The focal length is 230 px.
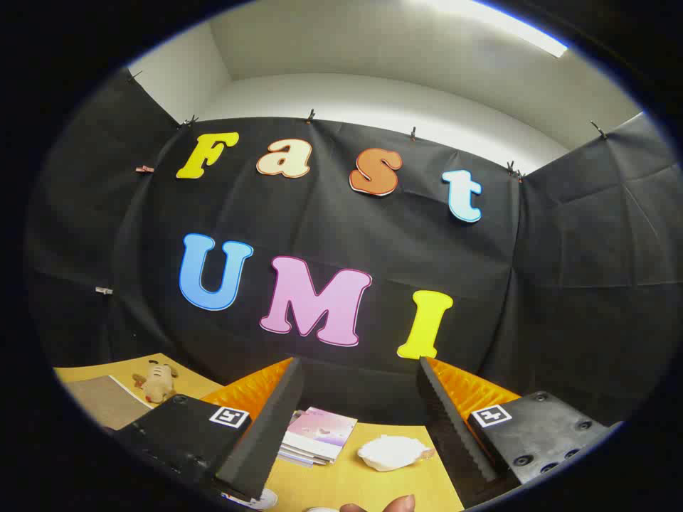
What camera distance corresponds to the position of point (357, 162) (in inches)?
35.64

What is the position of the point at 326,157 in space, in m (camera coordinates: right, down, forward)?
(-0.070, -0.481, 0.913)

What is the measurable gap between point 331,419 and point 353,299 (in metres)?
0.469

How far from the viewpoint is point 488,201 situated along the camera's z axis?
888 mm

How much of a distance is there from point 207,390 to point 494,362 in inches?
45.16

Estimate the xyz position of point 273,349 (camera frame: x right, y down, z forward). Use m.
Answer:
(-0.253, 0.382, 0.757)

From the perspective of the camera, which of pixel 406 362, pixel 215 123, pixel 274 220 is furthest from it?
pixel 215 123

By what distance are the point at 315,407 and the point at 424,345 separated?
0.501m

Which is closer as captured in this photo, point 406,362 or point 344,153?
point 406,362

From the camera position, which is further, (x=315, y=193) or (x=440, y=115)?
(x=440, y=115)

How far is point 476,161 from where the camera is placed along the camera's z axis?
93.5 cm

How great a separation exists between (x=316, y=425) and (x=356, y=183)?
959 millimetres

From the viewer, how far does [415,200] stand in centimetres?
87.6

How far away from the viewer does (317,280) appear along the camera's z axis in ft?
2.661

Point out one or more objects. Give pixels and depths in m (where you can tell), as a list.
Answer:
- grey-brown flat board [107,401]
- pink cover [320,436]: 0.416 m
- small plush toy [156,381]

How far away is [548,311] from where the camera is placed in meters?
0.616

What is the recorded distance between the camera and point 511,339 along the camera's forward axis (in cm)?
71.3

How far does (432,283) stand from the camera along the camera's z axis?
811 mm
